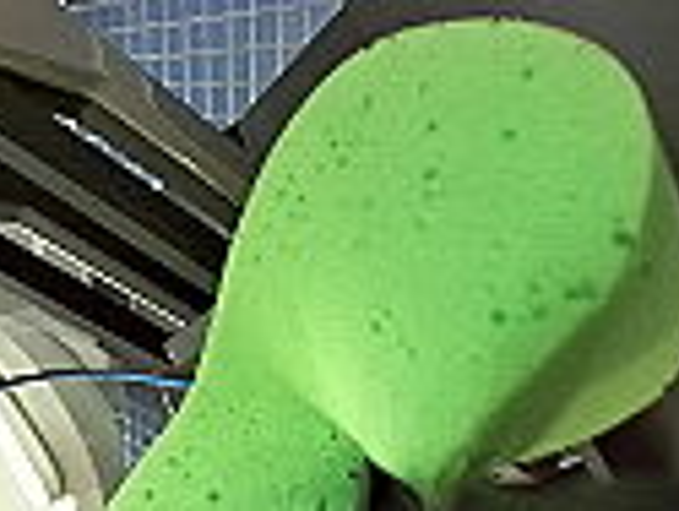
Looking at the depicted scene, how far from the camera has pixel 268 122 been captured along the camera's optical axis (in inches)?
19.34

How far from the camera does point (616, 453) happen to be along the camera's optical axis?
0.282m

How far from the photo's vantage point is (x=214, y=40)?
32.24 inches

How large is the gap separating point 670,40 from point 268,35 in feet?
2.036

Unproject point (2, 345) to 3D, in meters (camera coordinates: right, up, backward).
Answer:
(-0.395, -0.105, -0.539)

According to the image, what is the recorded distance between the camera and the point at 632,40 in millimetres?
269

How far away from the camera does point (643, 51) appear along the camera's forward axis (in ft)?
0.874

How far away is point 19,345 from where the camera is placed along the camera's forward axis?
1.801 ft

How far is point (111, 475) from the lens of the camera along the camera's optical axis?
543 mm

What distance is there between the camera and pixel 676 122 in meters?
0.259

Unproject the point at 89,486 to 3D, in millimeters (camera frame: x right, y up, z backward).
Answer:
(-275, -255, -509)

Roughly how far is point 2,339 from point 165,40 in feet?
2.001

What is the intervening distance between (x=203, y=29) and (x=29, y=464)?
2.330 feet

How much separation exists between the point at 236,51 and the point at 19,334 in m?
0.544

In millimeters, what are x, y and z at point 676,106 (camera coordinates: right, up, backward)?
(180, 80, -259)

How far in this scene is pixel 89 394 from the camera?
22.24 inches
